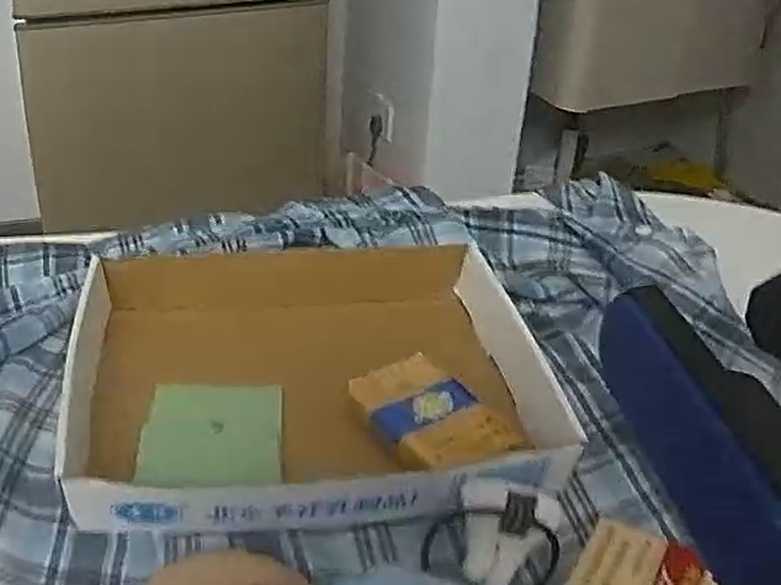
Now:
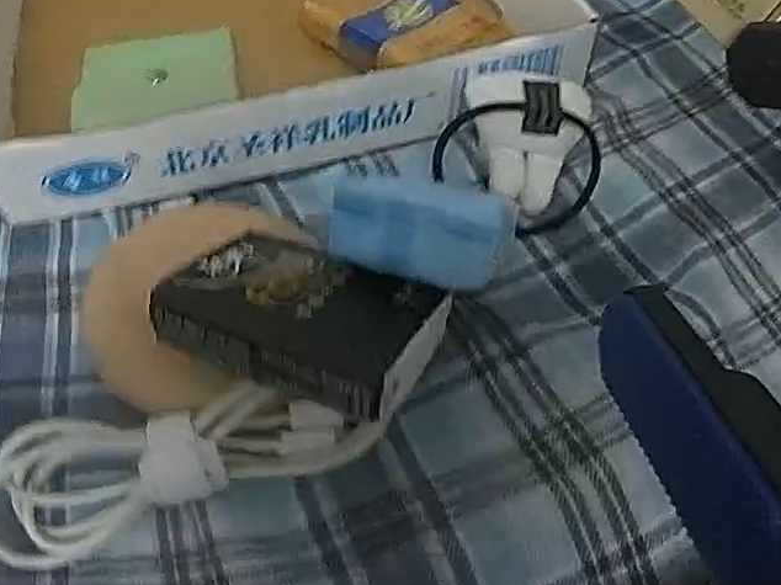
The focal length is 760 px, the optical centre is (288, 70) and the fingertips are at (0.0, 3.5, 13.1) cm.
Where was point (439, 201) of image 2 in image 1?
out of view
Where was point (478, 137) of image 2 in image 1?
[464, 528]
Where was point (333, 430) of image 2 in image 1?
out of view
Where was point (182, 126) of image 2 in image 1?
[229, 494]
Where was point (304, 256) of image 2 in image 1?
out of view
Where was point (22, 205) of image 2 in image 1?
[91, 519]
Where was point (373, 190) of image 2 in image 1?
out of view
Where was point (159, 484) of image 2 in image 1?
out of view
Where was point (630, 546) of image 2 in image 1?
out of view
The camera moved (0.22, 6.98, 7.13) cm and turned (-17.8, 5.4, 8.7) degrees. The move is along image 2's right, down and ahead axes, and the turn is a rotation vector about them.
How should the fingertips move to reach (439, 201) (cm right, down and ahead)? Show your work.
In image 1: out of view, so can't triangulate
Estimated depth ≈ 17.6 cm
Right of the camera = (x − centre x) × depth ÷ focal length = (439 − 288) × 17.6 ÷ 760 = 3.5 cm
Down from the camera = (y − centre y) × depth ÷ focal length = (201 − 70) × 17.6 ÷ 760 = 3.0 cm
From the fingertips = (right, down, depth) − fingertips = (3.5, 3.0, 17.6) − (0.0, 3.5, 13.1) = (3.5, -0.5, 4.5) cm
Between the fingers? no
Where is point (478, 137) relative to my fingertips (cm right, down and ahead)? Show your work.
In image 1: (464, 528)
Lens distortion: too large to triangulate
Estimated depth ≈ 27.1 cm
Right of the camera = (x − centre x) × depth ÷ focal length = (478 − 288) × 27.1 ÷ 760 = 6.8 cm
Down from the camera = (y − centre y) × depth ÷ focal length = (137 − 70) × 27.1 ÷ 760 = 2.4 cm
From the fingertips = (right, down, depth) − fingertips = (6.8, 2.4, 27.1) − (0.0, 3.5, 13.1) = (6.8, -1.1, 14.0) cm
Between the fingers? no
